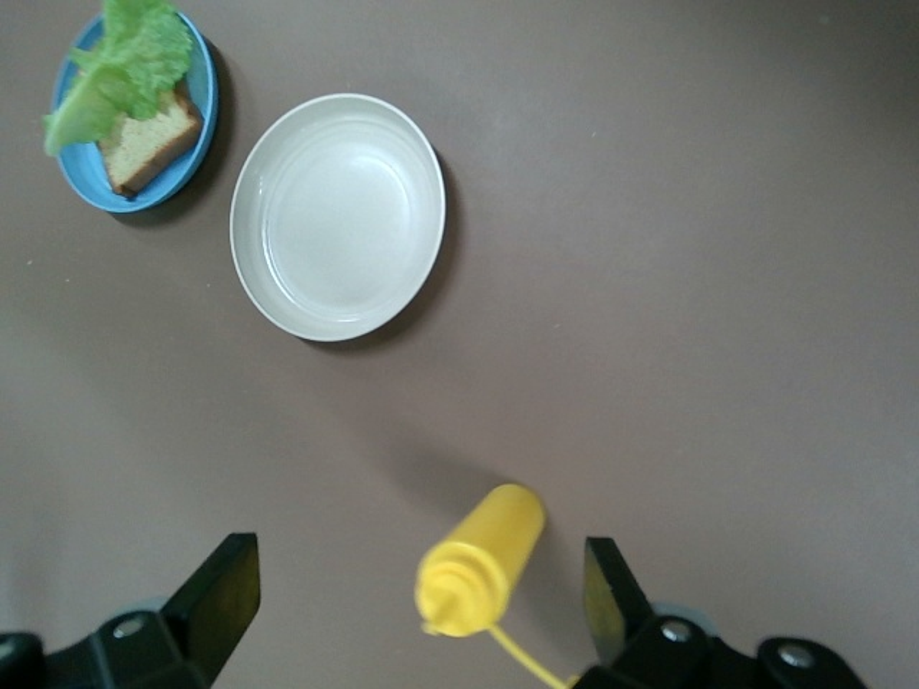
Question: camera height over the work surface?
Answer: approx. 411 mm

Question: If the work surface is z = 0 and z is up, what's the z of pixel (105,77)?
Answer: approx. 48 mm

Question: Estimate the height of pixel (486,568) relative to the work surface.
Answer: approx. 137 mm

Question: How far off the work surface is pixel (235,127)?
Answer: approx. 0 mm

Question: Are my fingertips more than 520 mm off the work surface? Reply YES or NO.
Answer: NO

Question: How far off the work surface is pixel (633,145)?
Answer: approx. 0 mm

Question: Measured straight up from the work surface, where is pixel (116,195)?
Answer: approx. 17 mm

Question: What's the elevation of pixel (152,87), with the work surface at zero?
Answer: approx. 42 mm

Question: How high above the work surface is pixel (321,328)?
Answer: approx. 19 mm

